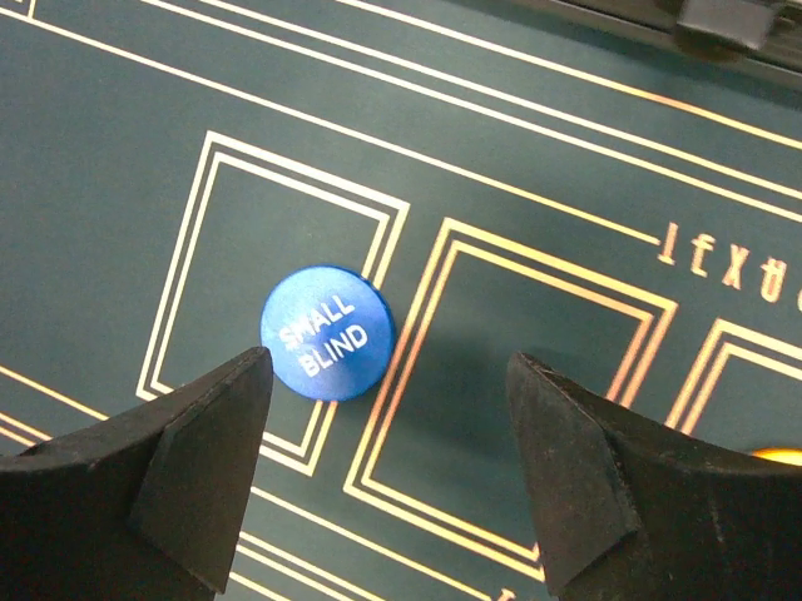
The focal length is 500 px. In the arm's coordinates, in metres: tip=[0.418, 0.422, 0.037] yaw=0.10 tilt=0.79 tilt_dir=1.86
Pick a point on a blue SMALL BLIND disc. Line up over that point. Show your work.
Blue SMALL BLIND disc: pixel (327, 322)
Going straight down, the gripper lands at: (403, 346)
Gap right in the image ≈ -0.026 m
Gap up in the image ≈ 0.009 m
Image right, in the arm's axes = (cos(yaw), sin(yaw)) = (cos(0.10), sin(0.10)) = (0.995, 0.100)
Image up, in the arm's axes = (-sin(yaw), cos(yaw)) = (-0.100, 0.995)
Move = gap right × image right + gap up × image up = -0.026 × (0.995, 0.100) + 0.009 × (-0.100, 0.995) = (-0.027, 0.006) m
New position = tip + move = (0.418, 0.422) + (-0.027, 0.006) = (0.391, 0.428) m
Distance to move = √((-0.027)² + 0.006²) = 0.028 m
Lined up already (within 0.02 m)? 0.028 ≥ 0.02, so no
